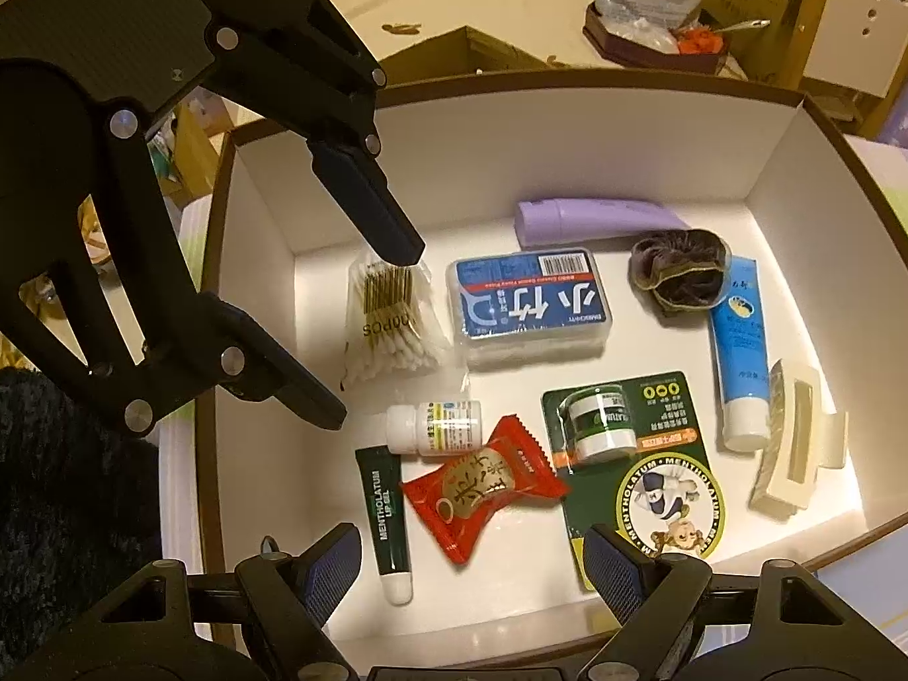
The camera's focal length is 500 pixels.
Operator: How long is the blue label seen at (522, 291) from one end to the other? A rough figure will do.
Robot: ~76 millimetres
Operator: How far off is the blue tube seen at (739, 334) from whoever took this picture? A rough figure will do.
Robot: ~257 millimetres
